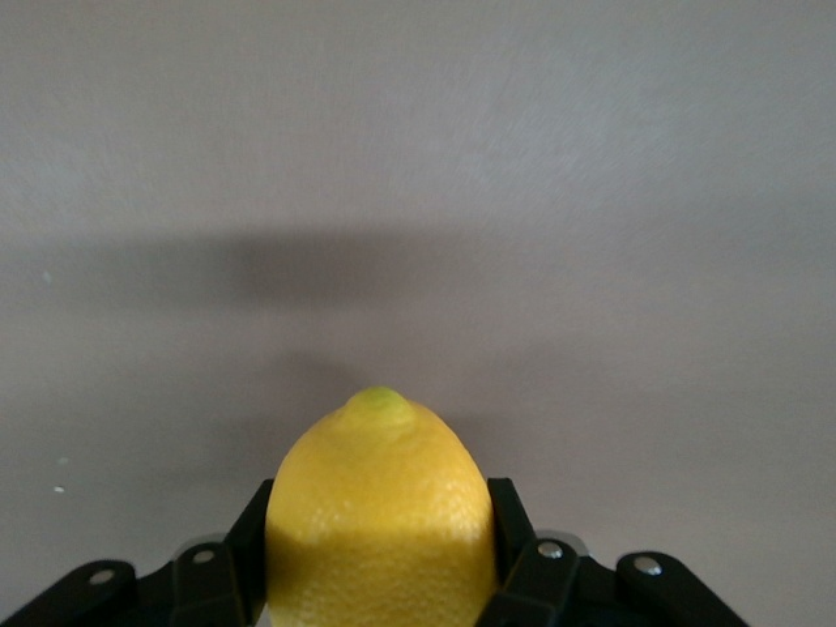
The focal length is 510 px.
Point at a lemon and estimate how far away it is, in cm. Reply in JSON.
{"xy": [379, 538], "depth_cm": 11.4}
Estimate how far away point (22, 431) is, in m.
0.222
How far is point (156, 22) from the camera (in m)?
0.186
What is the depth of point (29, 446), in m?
0.223
